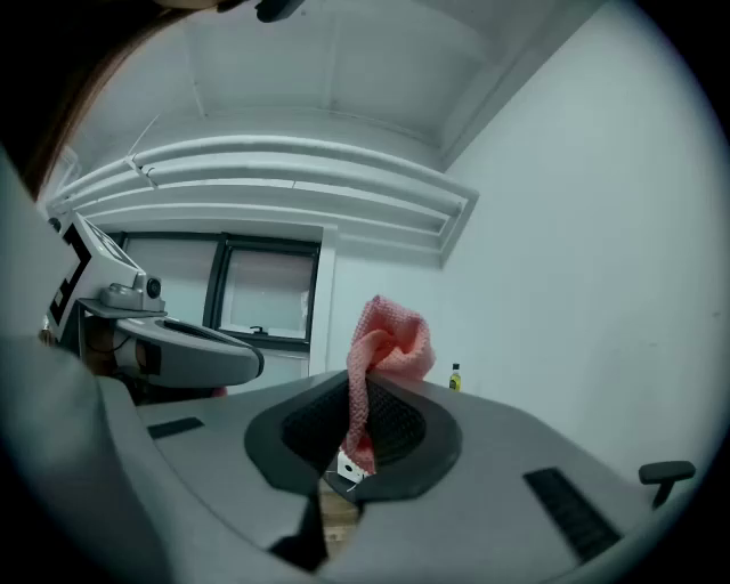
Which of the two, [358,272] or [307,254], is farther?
[307,254]

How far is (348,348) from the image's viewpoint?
1183mm

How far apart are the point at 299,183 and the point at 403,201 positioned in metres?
0.854

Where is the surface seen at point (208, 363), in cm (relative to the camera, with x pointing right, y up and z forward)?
(-9.2, -4.5, 7.7)

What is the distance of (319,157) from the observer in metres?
1.287

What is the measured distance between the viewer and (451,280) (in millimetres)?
1332

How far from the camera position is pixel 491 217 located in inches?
37.09

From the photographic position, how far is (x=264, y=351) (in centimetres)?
130.2

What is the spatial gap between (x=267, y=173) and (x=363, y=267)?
95.8cm

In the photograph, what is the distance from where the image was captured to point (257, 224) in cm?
120.2

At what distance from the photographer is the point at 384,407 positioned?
80 mm

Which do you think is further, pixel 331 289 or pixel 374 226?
pixel 374 226

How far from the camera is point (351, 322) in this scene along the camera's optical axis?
4.016 feet

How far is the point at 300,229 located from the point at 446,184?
3.711 ft

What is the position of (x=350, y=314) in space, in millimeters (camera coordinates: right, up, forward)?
(-84, -196, 1233)

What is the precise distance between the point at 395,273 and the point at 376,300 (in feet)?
4.274

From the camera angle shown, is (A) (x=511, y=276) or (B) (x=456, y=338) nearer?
(A) (x=511, y=276)
